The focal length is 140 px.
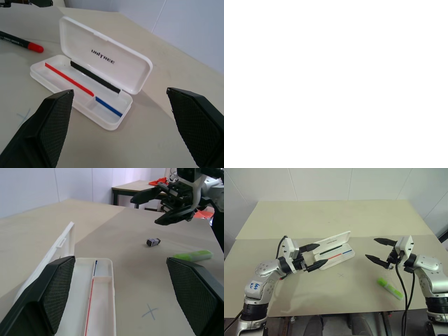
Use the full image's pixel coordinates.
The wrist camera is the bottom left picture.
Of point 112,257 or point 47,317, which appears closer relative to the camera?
point 47,317

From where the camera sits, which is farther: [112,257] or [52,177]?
[52,177]

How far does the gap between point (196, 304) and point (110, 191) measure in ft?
4.485

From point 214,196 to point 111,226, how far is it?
0.304 metres

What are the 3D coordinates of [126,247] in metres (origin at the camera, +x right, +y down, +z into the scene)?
(0.037, -0.014, 0.362)

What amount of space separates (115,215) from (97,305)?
1.607 feet

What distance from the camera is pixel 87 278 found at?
25.8 centimetres

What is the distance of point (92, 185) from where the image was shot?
1021 mm

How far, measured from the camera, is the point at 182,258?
30.5 centimetres

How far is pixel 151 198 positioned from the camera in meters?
0.300

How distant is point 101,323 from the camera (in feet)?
0.611

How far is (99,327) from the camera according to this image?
7.15 inches

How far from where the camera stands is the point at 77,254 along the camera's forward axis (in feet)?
1.061

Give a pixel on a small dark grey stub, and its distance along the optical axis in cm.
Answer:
(153,242), 36.3 cm

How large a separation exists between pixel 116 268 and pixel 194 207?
192mm

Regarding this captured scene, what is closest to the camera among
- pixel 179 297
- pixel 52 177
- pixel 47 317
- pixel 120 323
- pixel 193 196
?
pixel 47 317

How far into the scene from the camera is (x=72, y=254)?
0.269 m

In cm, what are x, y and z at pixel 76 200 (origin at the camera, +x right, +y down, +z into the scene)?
(-21.4, -31.8, 83.3)
